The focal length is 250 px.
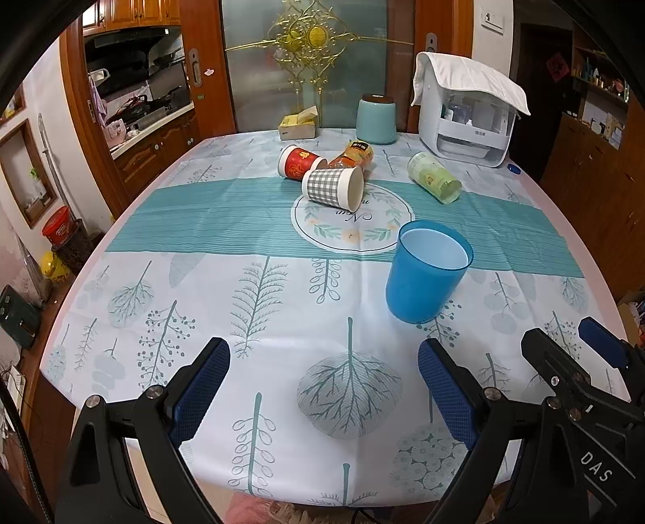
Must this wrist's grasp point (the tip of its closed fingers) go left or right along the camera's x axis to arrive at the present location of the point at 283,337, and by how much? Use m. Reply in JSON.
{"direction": "left", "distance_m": 0.039}

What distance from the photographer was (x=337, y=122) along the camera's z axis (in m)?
0.72

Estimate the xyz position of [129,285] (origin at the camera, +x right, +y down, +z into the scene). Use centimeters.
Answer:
(-30.0, 1.9, 30.5)

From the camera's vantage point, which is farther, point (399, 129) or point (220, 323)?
point (399, 129)

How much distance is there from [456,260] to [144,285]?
40.2 centimetres

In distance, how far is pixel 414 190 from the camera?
0.44m

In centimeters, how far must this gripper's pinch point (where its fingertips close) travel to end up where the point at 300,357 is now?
12.2

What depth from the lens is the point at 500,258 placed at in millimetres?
321

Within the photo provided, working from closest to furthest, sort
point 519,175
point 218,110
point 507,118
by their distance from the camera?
point 507,118, point 519,175, point 218,110

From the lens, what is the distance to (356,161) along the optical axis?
16.05 inches

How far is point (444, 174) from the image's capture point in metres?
0.38

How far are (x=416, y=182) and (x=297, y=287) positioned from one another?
347mm

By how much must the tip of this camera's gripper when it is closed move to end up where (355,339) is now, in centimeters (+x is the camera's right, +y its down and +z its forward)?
(3.7, 3.4, 12.1)

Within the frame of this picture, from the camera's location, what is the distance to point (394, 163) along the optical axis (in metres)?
0.52

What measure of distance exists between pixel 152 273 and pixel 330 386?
0.31 meters

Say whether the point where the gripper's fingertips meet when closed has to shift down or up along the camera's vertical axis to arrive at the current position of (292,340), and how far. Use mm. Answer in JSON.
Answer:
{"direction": "down", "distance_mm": 35}

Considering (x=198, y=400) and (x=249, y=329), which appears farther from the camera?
(x=249, y=329)

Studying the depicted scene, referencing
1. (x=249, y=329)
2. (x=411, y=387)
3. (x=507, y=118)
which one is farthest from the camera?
(x=507, y=118)

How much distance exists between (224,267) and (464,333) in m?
0.32

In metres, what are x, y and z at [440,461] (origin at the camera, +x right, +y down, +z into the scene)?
(0.110, 0.174, 0.160)

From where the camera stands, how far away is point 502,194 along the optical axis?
0.45 m

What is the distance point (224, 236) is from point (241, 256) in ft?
0.19

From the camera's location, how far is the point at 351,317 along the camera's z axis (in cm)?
26.8

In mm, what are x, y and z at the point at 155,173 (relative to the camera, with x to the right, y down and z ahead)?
(-1079, -656, 1263)

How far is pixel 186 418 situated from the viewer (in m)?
0.07

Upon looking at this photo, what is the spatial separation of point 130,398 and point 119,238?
35.0 centimetres
